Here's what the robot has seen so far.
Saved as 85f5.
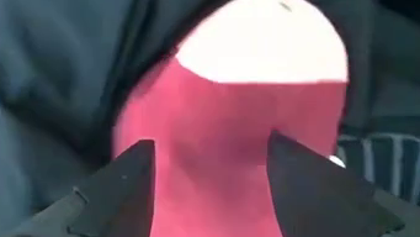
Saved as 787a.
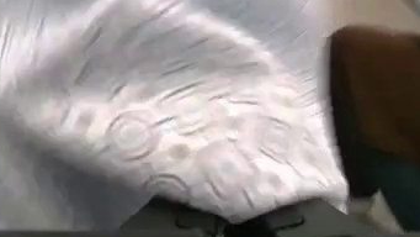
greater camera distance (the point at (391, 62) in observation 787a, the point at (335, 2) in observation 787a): the point at (335, 2) in observation 787a
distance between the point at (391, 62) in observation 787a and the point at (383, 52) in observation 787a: 3 centimetres
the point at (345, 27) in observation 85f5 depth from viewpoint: 12 centimetres
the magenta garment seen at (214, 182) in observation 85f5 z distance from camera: 12 centimetres
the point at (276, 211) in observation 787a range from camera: 7 centimetres
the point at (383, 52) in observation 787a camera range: 82 centimetres
